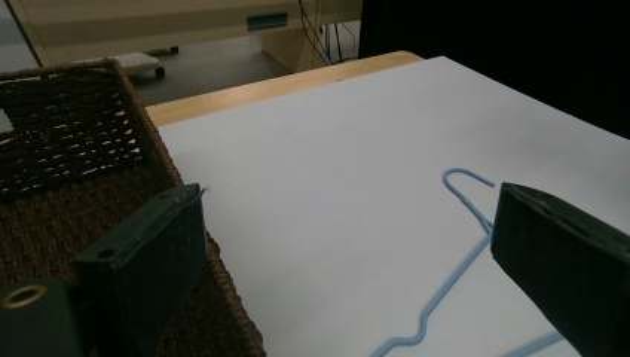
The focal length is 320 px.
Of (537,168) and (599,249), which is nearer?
(599,249)

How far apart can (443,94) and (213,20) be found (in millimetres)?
1148

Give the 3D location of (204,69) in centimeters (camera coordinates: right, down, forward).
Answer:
(-63.9, -62.9, 184.8)

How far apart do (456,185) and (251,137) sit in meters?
0.262

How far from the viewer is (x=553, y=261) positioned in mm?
72

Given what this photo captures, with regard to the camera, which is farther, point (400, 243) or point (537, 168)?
point (537, 168)

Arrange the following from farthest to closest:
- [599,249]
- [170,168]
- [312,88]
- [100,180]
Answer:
[312,88] → [100,180] → [170,168] → [599,249]

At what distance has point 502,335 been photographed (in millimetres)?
253

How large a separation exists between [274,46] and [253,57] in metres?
0.147

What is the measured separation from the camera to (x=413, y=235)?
1.053 ft

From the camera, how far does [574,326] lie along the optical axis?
68 mm

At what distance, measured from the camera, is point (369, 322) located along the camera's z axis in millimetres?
253

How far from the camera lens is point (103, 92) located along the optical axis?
30.1 cm

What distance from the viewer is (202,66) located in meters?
1.868

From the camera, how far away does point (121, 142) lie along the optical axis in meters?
0.337

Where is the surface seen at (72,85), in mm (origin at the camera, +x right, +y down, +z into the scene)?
(-217, -83, 284)

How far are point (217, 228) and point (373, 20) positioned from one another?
1248mm
